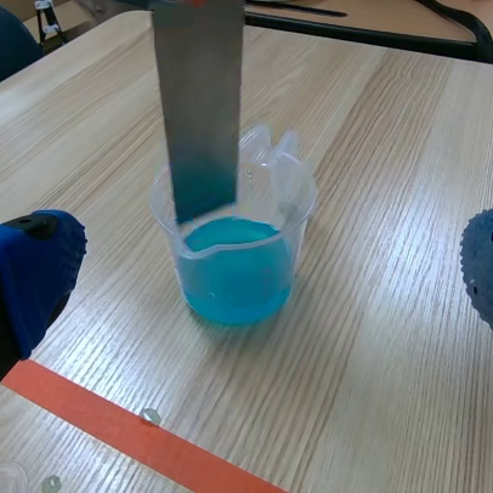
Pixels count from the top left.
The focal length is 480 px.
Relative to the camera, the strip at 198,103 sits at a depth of 22.5 centimeters.
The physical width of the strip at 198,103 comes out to 3.7 centimeters.
